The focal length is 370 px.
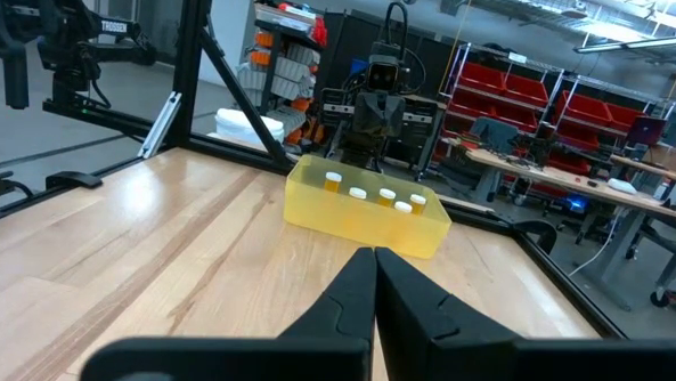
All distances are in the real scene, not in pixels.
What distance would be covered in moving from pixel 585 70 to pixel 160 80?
16.667 ft

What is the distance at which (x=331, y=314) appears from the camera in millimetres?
66

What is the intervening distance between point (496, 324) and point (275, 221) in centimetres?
49.9

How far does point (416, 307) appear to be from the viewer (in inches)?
2.69

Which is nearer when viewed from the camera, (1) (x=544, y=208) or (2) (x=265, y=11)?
(2) (x=265, y=11)

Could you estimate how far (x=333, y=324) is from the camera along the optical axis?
62 millimetres

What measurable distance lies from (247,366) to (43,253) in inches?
16.42

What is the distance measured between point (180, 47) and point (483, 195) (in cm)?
297.1

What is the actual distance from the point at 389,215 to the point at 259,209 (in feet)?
0.661

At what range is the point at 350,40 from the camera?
11.971ft

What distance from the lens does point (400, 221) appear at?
53.8 cm

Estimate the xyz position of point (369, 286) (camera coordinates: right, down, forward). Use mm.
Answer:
(7, 20, 78)

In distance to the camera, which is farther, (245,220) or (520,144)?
(520,144)

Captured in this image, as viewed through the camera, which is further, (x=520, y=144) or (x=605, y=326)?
(x=520, y=144)

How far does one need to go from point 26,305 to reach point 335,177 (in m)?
0.457

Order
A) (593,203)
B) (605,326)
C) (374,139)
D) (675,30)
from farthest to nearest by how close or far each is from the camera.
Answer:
(675,30)
(593,203)
(374,139)
(605,326)

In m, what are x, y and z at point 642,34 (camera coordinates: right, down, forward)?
(3.561, -1.819, 4.321)

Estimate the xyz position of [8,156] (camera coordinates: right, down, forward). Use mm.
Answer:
(-2105, -214, 2324)

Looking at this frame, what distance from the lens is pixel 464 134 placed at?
10.927 ft

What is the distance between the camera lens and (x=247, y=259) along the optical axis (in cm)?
43.4

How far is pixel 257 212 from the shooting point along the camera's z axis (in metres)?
0.560

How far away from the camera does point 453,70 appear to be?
3.951 metres

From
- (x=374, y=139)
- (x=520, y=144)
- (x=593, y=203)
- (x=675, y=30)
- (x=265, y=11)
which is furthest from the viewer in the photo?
(x=675, y=30)
